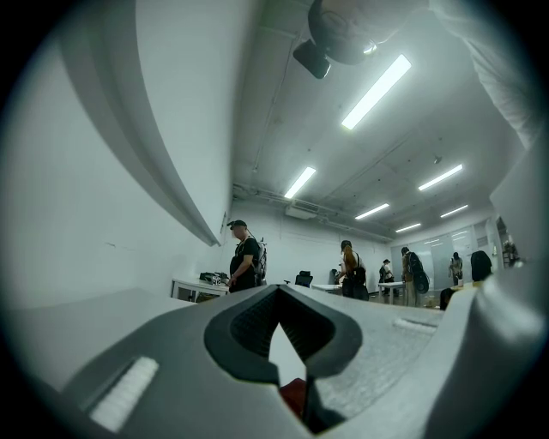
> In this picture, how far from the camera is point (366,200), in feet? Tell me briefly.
13.4 ft.
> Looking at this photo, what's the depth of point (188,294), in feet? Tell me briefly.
It's 4.8 ft away.
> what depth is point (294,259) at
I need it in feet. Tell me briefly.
12.9 ft or so.
